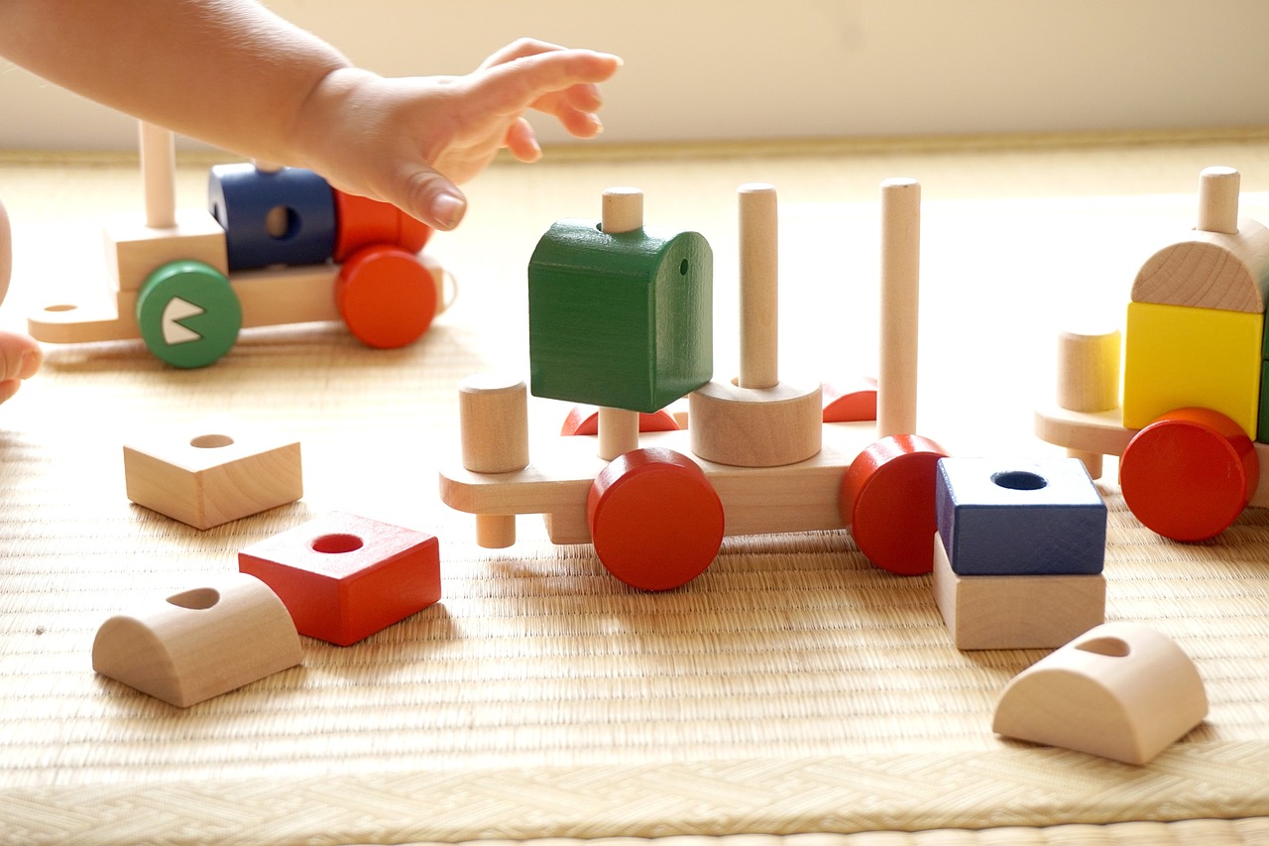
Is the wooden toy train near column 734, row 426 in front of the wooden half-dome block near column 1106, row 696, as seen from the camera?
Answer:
Nope
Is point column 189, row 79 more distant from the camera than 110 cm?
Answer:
Nope
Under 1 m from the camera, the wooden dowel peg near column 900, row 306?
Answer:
Yep
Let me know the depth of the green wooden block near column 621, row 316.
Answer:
68.9 cm
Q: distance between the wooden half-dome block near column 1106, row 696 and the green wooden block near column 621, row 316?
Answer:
18.7 cm
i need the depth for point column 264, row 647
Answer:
65.3 cm
